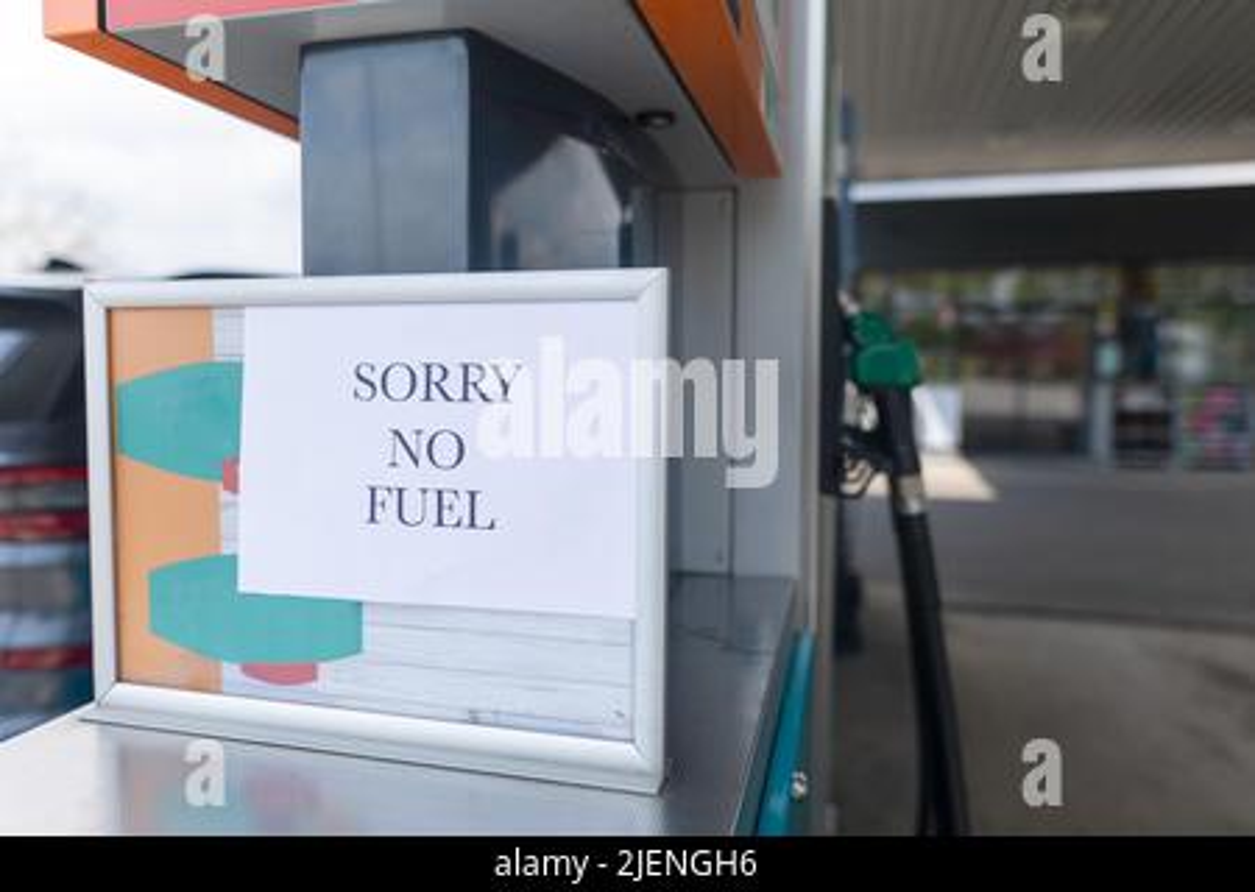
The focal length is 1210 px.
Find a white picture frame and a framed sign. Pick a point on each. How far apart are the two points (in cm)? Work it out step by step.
White picture frame: pixel (369, 723), depth ≈ 90.3 cm
Framed sign: pixel (389, 517), depth ≈ 89.9 cm
Gap across the image ≈ 15.4 cm
Depth gap = 90.3 - 89.9 = 0.4 cm
Total distance = √(gap across the image² + depth gap²) = √(15.4² + 0.4²) = 15.4 cm
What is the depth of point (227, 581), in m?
0.939
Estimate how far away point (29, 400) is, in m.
1.173
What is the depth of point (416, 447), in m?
0.893
